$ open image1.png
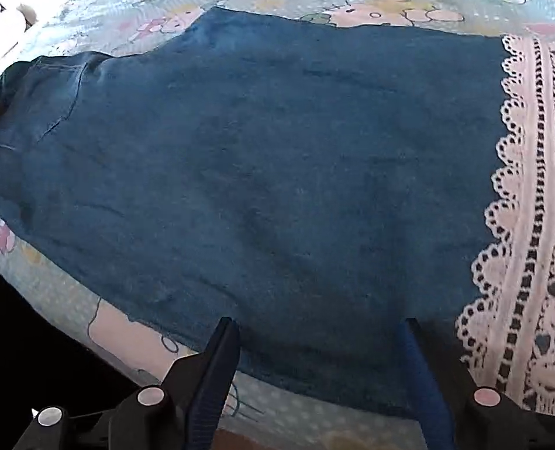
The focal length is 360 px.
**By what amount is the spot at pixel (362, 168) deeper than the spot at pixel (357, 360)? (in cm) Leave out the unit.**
3.3

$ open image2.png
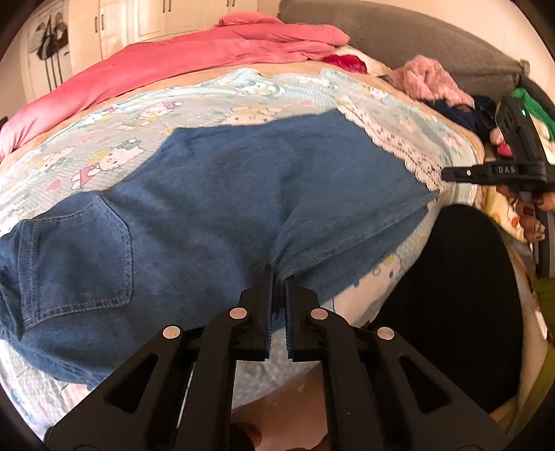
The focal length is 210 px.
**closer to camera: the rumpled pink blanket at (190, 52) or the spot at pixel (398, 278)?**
spot at pixel (398, 278)

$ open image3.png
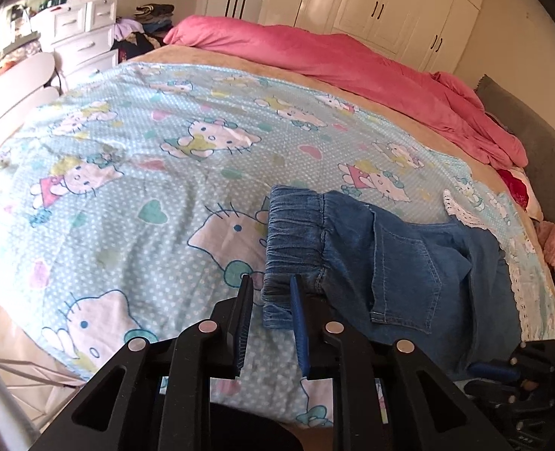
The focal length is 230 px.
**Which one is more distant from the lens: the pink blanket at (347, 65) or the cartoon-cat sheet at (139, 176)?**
pink blanket

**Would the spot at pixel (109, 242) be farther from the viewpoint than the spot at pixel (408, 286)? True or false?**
false

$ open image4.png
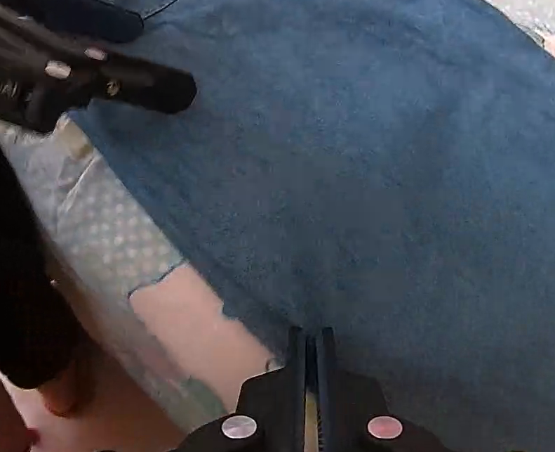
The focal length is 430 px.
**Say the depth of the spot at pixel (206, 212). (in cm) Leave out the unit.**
14.6

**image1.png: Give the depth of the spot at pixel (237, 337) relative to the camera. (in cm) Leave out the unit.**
11.5

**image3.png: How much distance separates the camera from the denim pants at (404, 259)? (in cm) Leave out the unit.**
20.3

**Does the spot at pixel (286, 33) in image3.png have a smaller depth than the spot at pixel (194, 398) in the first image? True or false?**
false

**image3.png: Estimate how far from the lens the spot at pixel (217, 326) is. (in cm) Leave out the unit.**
7.5

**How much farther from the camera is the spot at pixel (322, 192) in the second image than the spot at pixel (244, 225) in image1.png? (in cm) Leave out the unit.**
3.2

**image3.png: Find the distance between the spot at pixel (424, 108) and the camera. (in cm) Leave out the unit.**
66.4

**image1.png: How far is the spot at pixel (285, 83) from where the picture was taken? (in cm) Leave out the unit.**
19.4

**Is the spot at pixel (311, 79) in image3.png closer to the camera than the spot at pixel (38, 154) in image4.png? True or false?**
false

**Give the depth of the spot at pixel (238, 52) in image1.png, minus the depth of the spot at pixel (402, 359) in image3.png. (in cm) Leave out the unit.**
17.5

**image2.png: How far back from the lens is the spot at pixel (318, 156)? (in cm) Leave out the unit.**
21.3

